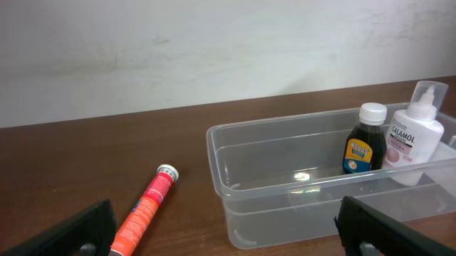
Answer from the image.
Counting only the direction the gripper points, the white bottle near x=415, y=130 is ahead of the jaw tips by 20 centimetres.
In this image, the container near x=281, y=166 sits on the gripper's right.
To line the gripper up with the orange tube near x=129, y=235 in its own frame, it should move 11 centimetres left and 15 centimetres down.
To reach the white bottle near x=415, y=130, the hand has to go right.
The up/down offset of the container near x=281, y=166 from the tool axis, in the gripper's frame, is 14 centimetres down.
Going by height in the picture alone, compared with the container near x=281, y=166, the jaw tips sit lower.
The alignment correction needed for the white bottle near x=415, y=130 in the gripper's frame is 24 centimetres right and 6 centimetres down.
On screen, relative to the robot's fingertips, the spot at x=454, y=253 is lower.
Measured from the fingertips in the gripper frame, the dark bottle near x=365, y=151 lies 19 centimetres right, 10 centimetres down and 20 centimetres forward.
